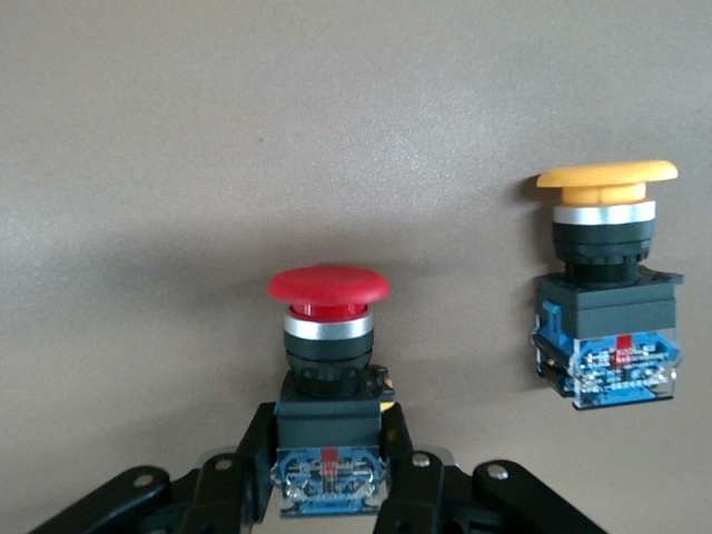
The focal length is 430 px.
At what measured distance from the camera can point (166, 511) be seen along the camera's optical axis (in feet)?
0.341

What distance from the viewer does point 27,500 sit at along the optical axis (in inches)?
6.26

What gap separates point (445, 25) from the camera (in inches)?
5.64

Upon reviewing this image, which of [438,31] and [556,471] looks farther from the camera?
[556,471]

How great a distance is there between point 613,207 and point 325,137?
3.64 inches

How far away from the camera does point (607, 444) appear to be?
0.166m

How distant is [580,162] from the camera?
0.151 m

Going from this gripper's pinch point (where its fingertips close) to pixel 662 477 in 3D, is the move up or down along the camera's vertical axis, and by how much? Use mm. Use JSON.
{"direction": "down", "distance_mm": 23}

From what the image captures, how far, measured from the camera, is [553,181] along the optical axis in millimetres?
131

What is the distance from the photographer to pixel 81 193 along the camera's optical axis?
0.479 ft

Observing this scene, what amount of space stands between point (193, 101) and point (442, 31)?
0.285 ft

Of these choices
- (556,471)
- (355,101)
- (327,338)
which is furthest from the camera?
(556,471)

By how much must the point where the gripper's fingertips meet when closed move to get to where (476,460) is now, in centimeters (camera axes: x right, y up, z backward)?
(5.6, -1.4, -0.1)

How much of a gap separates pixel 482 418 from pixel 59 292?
0.525 feet

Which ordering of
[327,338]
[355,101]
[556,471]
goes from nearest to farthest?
[327,338] → [355,101] → [556,471]

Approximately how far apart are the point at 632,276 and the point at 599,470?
0.084 metres

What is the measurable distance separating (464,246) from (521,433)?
7.6 cm

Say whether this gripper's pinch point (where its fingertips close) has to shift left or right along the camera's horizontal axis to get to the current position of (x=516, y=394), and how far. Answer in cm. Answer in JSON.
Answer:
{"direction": "right", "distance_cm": 7.0}

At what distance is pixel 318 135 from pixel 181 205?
0.053 meters

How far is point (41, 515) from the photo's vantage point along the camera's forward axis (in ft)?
0.525

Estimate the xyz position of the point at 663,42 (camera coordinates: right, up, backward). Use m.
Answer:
(0.105, 0.078, -0.147)

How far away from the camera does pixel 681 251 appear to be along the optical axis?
157 millimetres

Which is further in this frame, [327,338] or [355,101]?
[355,101]

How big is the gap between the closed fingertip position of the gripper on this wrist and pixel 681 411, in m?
0.136

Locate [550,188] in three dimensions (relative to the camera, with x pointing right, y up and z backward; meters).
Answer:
(0.068, 0.028, -0.152)

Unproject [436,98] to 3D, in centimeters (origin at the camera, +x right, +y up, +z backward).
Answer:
(2.7, 5.8, -14.6)
